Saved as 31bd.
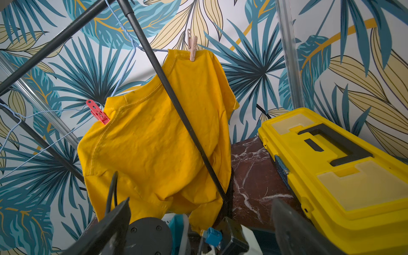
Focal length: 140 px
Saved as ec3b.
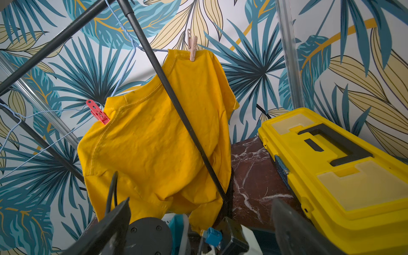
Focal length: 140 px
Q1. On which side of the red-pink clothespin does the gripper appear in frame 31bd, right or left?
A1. right

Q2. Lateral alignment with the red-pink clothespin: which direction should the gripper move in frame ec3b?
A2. left

